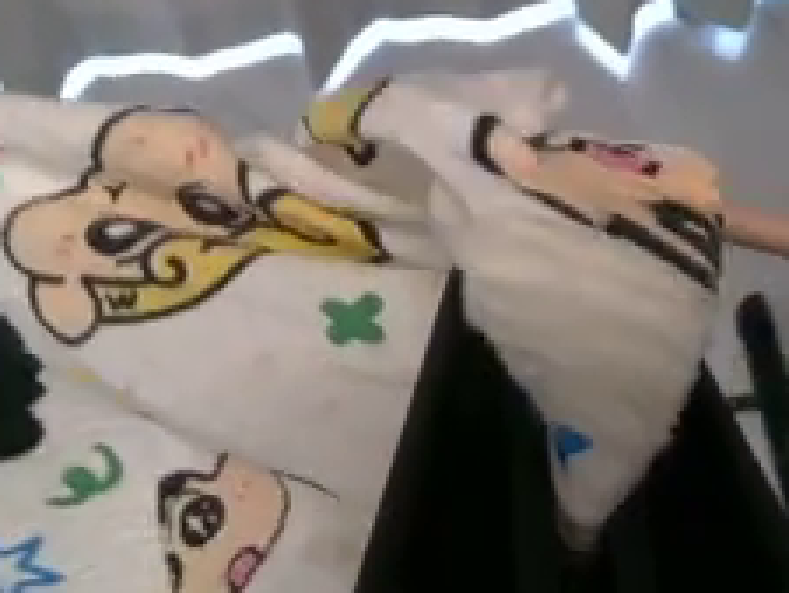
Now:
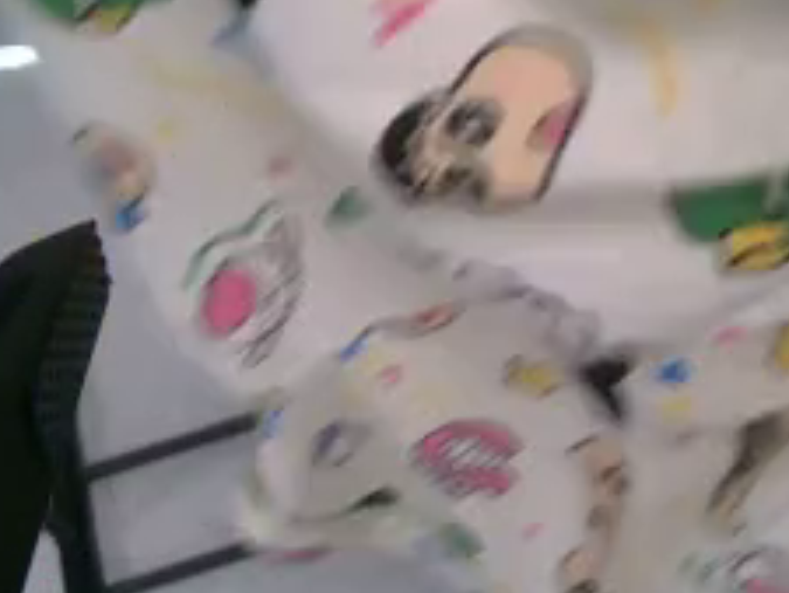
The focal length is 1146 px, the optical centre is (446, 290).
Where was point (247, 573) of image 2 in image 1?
out of view
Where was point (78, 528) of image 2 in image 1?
hidden
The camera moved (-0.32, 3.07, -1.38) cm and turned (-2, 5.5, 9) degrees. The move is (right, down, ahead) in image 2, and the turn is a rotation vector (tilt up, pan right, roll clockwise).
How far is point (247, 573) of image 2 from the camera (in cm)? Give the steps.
In image 1: out of view, so can't triangulate
Estimated depth ≈ 119.4 cm
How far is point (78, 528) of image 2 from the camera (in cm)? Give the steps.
In image 1: hidden, so can't triangulate
Estimated depth ≈ 119.7 cm
